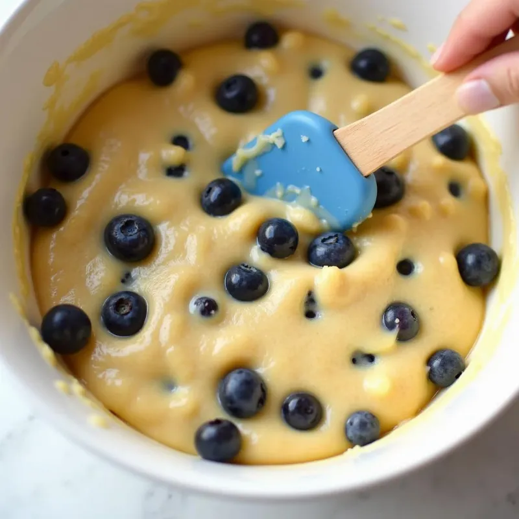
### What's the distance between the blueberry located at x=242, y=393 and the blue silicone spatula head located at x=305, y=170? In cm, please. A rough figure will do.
approximately 8 cm

